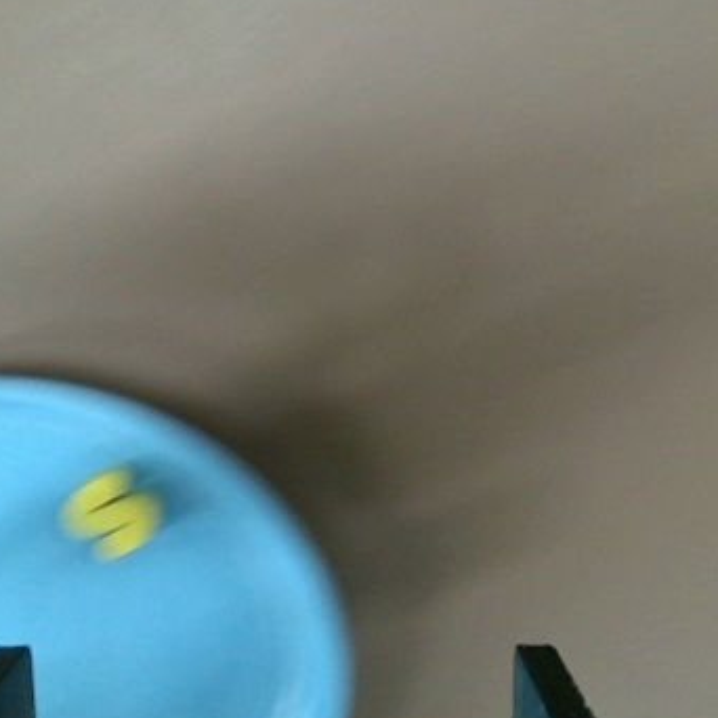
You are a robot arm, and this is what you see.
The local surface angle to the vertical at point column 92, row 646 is 88°.
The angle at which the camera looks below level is 72°.
